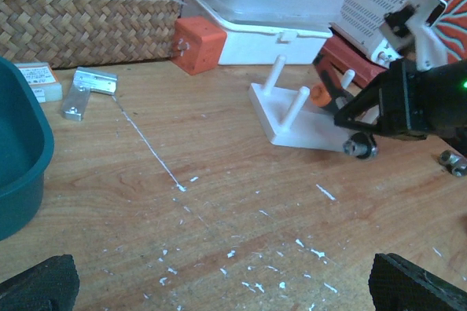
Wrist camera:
The left/right gap between the gripper fingers and the teal tray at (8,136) measures 7.5 inches left.
Measured against the claw, the orange block at (198,40) lies left.
Along the tool axis, the wicker basket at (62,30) sits beyond the tool tip by 11.0 inches.
Lining my fingers up with the wicker basket takes a sideways move of 6.8 inches left.
